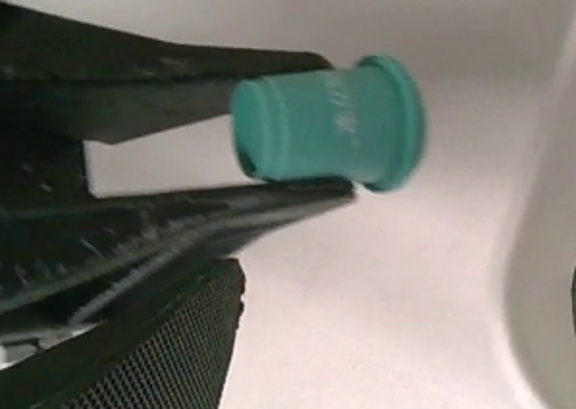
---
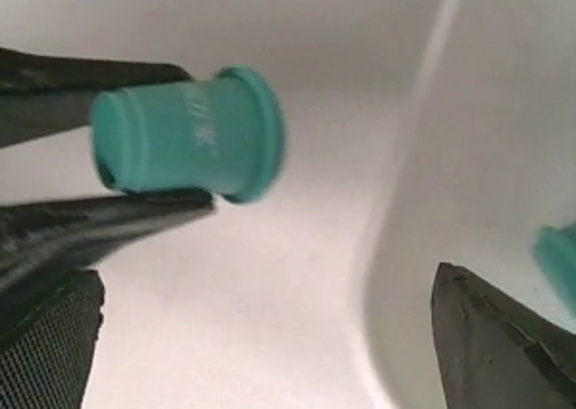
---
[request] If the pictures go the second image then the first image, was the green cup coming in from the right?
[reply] no
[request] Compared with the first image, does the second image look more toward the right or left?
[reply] right
